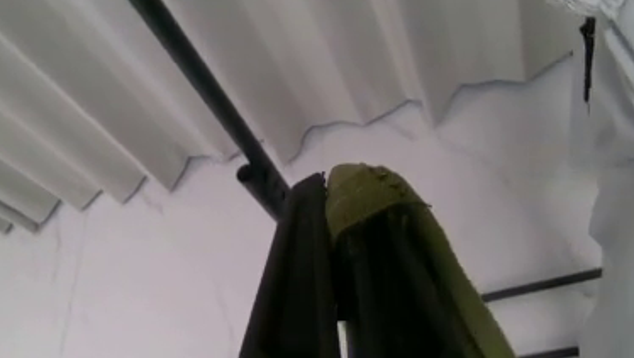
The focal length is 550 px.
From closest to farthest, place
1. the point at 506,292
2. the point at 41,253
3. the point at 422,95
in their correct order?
1. the point at 506,292
2. the point at 422,95
3. the point at 41,253

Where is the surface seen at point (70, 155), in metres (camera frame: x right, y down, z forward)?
(-0.688, -0.066, 1.497)

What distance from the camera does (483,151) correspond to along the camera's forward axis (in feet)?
4.58

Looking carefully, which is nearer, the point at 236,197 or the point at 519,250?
the point at 519,250

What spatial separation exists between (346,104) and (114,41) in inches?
23.97

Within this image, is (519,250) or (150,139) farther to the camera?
(150,139)

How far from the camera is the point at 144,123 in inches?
59.38

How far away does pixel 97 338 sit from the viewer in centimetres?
147.7

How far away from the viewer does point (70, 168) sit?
158.9 centimetres

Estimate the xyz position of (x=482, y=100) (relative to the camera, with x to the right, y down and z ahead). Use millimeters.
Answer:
(425, -200, 1475)

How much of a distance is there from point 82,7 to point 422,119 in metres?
0.88

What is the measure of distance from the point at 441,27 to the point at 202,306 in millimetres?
908

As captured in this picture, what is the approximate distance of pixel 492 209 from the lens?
1.31 metres

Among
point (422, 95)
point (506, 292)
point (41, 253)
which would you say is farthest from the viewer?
point (41, 253)

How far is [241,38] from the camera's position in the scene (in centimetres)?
127.0

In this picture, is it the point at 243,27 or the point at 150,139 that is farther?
the point at 150,139

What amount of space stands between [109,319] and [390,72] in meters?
1.02

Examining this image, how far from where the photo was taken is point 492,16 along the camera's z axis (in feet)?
4.28

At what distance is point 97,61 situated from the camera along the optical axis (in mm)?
1325

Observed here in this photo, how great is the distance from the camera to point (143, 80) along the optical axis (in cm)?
138.1

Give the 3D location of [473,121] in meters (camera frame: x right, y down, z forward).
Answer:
(0.397, -0.145, 1.449)

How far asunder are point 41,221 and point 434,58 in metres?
1.33

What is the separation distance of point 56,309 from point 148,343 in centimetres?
36.8
